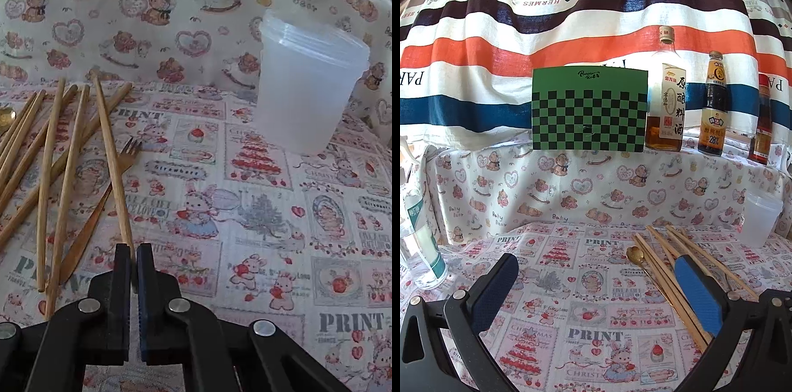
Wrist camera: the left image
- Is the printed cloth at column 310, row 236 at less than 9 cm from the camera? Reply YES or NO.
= NO
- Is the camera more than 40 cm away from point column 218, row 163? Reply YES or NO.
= NO
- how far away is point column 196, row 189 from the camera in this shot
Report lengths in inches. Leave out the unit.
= 7.4
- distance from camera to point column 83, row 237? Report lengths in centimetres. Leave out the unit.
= 15.0
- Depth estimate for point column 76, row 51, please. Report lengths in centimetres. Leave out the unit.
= 24.8
